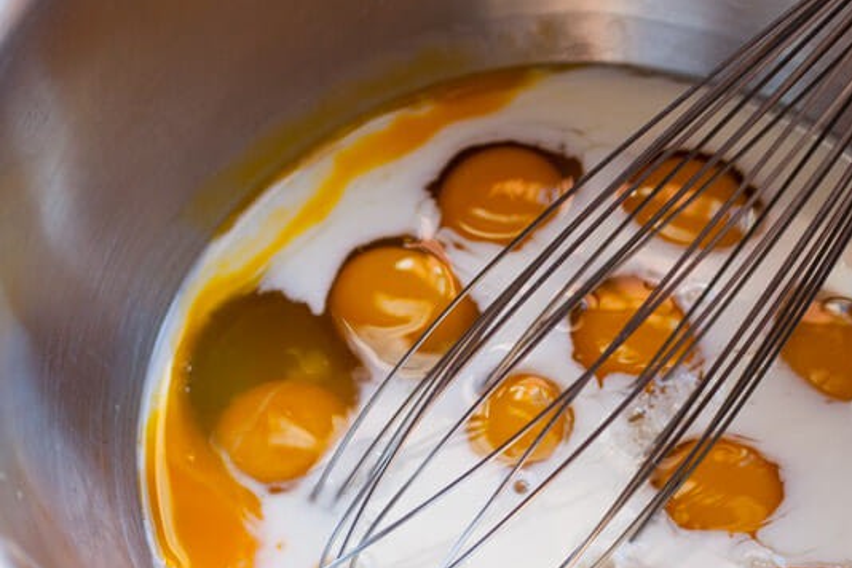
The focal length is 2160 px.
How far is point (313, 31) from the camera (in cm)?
62.6
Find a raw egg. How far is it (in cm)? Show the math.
Position in the image: (264, 353)
Opposite edges: (182, 359), (347, 347)
Apparent size = sqrt((347 - 182)^2 + (359 - 347)^2) = 165 px
Actual size: about 4.7 cm
Depth = focal length * actual size / apparent size = 2160 * 4.7 / 165 = 61.5 cm
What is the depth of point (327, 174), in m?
0.645
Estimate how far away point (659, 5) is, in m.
0.652
